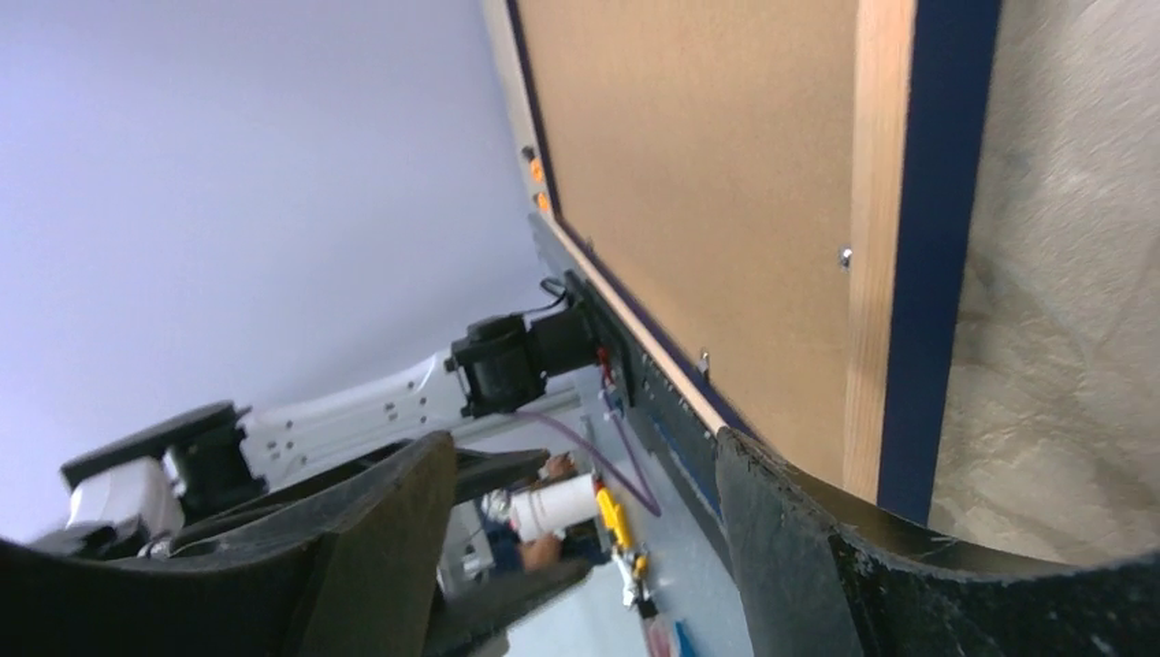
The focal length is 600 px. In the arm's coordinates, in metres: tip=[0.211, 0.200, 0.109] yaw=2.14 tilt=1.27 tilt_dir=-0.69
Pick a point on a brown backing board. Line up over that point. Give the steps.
Brown backing board: at (694, 92)
Going straight down, the gripper lands at: (863, 353)
Offset right in the image ≈ -0.132 m
Offset up in the image ≈ -0.026 m (measured parallel to the ground, though from here the point appears above the landing spot)
Image right, in the arm's axes = (cos(yaw), sin(yaw)) = (cos(2.14), sin(2.14)) = (-0.539, 0.842)
Image up, in the arm's axes = (-sin(yaw), cos(yaw)) = (-0.842, -0.539)
Move = offset right × image right + offset up × image up = -0.132 × (-0.539, 0.842) + (-0.026) × (-0.842, -0.539) = (0.093, -0.097) m
Target = tip + move = (0.211, 0.200) + (0.093, -0.097) = (0.304, 0.103) m
Length of the move = √(0.093² + (-0.097)²) = 0.134 m
Lined up to begin with (within 0.02 m)? 0.134 ≥ 0.02, so no
